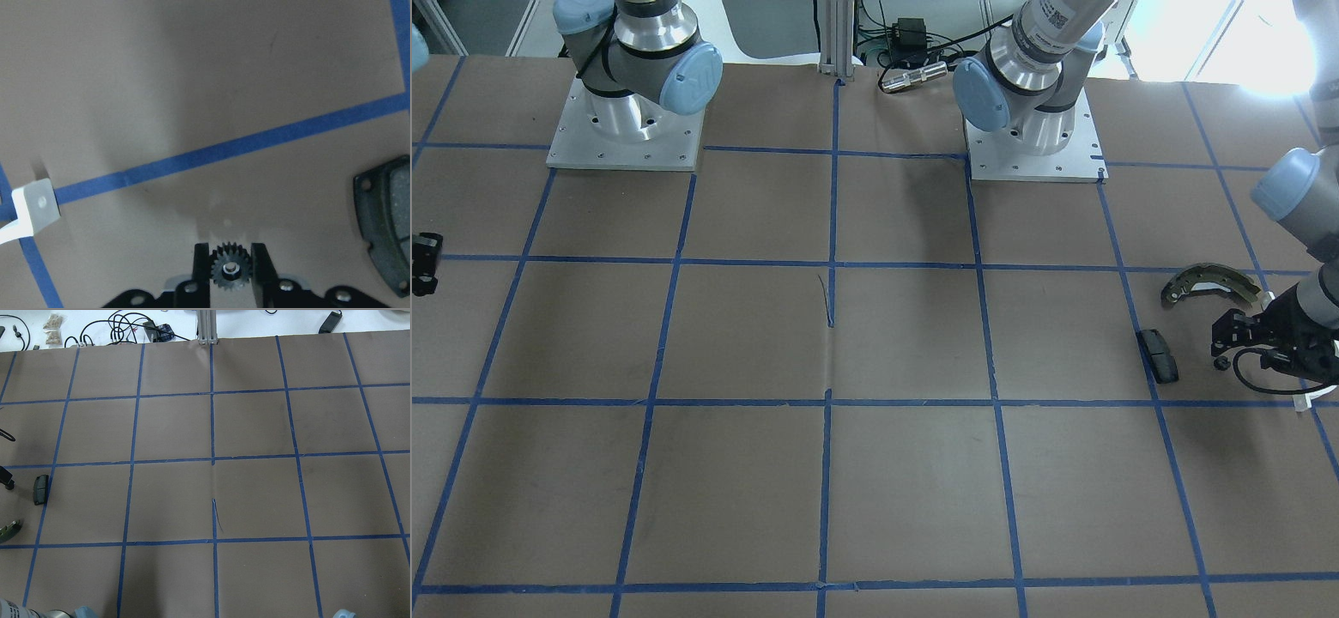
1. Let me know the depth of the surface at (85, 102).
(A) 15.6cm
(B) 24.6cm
A
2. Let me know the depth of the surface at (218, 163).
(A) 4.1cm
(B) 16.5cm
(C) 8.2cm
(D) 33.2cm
B
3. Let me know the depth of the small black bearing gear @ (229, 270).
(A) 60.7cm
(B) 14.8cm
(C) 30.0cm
B
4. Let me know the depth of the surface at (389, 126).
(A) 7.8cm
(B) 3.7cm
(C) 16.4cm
C
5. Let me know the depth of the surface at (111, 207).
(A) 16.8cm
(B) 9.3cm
A
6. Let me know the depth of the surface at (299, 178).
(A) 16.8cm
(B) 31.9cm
A
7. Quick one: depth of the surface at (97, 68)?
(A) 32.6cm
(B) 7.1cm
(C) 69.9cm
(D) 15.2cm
D
